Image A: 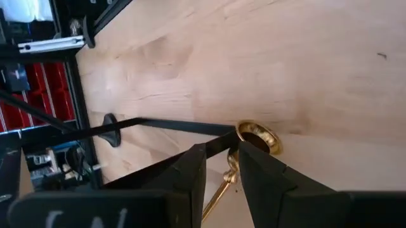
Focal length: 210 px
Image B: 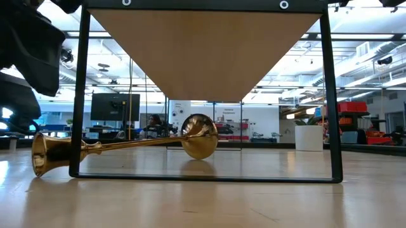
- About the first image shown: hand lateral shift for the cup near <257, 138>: 1.0 inches to the right
